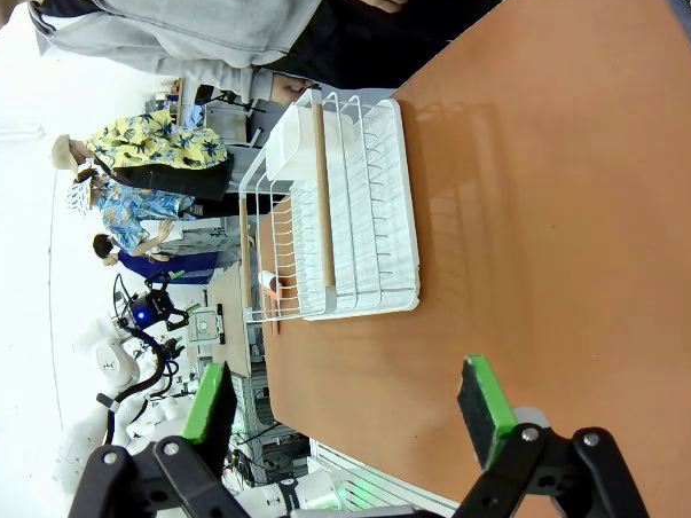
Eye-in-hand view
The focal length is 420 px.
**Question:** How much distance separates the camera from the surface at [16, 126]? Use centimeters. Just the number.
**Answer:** 270.6

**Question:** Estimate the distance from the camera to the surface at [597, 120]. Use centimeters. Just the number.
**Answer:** 32.3

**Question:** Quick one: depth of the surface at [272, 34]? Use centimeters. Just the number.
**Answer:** 71.3

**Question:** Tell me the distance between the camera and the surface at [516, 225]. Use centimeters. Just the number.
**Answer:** 42.5

